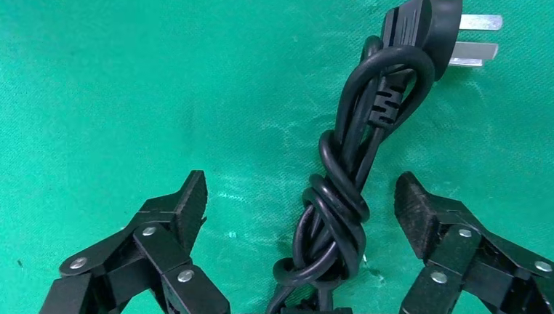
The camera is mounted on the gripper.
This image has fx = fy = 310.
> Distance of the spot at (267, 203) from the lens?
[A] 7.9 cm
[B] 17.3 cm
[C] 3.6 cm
[B]
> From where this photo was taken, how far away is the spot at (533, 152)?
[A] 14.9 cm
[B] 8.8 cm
[A]
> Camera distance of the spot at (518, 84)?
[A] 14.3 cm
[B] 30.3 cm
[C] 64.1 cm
[A]
